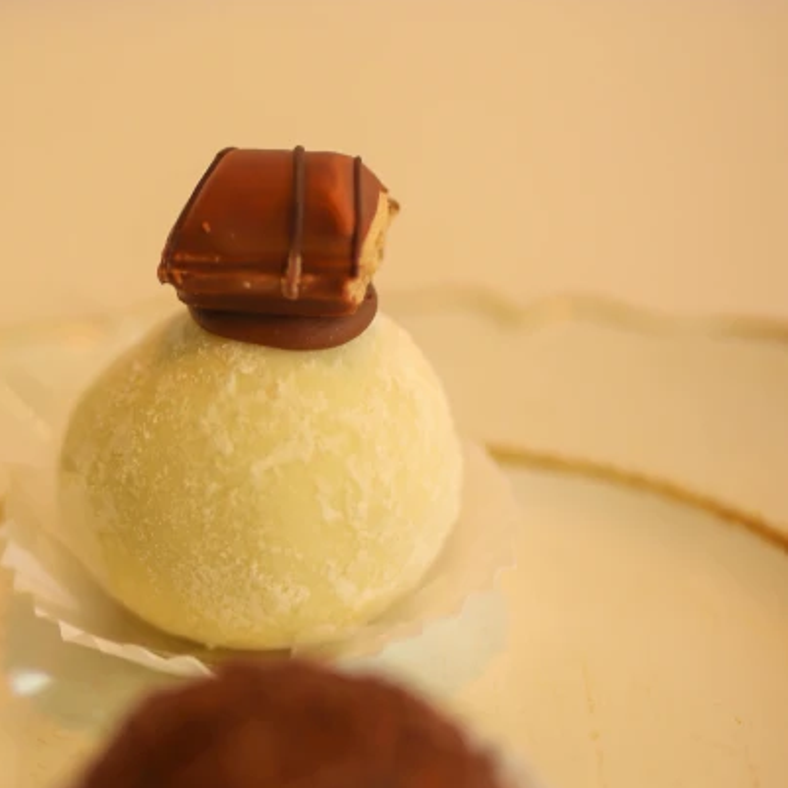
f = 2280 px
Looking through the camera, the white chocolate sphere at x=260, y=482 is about 232 mm away.
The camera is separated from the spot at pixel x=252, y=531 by 234 mm.
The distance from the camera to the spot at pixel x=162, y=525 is 237 mm.
